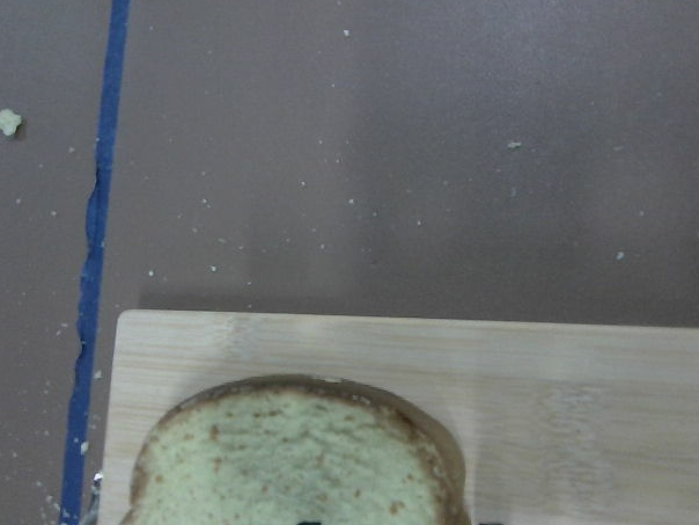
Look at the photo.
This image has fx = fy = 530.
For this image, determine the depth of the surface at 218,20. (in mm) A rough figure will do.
The surface at 218,20 sits about 229 mm away.
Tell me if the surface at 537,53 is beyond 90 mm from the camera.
yes
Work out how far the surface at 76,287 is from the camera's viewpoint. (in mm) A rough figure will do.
Approximately 230 mm.
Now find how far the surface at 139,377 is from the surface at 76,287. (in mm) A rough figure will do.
Best guess: 60 mm.
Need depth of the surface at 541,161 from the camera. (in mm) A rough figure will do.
The camera is 184 mm from the surface at 541,161.
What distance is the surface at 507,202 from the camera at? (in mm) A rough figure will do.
186 mm or so.
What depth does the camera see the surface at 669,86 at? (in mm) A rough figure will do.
I'd estimate 176 mm.
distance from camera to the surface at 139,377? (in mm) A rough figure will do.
About 198 mm from the camera.
